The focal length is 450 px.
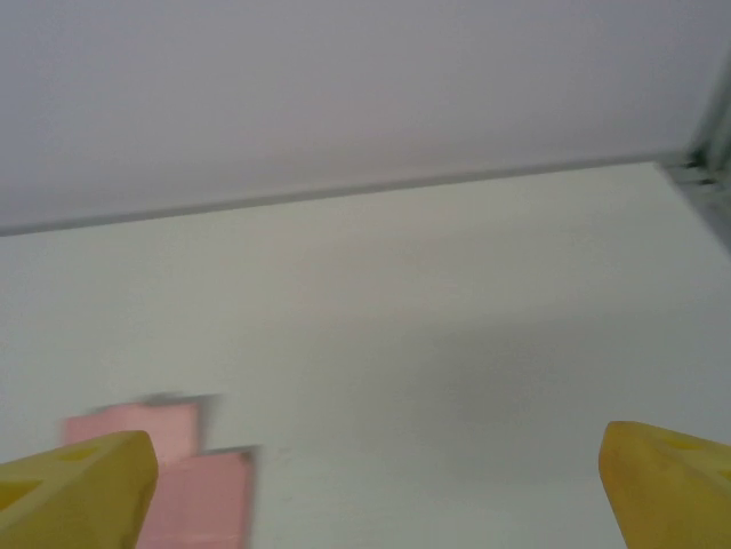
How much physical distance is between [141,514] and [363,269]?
301 millimetres

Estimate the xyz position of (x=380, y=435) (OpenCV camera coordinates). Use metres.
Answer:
(0.008, 0.102, 0.284)

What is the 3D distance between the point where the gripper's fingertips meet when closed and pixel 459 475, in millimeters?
194

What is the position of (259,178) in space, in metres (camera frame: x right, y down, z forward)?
(-0.112, -0.099, 0.463)

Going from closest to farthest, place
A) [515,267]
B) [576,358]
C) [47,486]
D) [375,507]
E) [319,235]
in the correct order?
[47,486], [375,507], [576,358], [515,267], [319,235]

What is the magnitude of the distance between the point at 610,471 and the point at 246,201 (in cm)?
44.8

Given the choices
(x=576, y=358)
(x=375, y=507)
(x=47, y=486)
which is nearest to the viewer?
(x=47, y=486)

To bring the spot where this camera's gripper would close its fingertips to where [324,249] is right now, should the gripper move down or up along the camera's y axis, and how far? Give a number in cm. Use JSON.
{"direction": "up", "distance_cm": 5.8}

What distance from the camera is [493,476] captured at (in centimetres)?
25.8

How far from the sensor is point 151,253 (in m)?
0.437

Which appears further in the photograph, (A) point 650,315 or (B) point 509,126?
(B) point 509,126

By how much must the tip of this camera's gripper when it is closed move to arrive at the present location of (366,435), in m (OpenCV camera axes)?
(-0.002, 0.067, 0.191)

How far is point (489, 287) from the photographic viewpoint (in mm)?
353

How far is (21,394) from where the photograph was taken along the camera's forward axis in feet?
1.124

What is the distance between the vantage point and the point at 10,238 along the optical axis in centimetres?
49.0

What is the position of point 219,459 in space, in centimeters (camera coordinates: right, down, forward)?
(-9.6, 11.9, 28.7)

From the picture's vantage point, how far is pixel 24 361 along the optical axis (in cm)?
36.4

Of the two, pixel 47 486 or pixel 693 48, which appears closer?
pixel 47 486

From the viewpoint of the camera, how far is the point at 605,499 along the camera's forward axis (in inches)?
9.55

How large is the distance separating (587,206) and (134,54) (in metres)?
0.414

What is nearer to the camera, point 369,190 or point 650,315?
point 650,315

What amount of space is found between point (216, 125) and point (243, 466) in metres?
0.303

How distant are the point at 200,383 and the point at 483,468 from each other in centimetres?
20.5

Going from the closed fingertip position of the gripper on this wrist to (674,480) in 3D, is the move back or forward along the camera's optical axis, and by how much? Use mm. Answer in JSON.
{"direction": "back", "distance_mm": 21}

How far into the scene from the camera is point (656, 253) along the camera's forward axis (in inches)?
13.93

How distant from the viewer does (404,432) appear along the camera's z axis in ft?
0.927

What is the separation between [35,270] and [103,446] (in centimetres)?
46.2
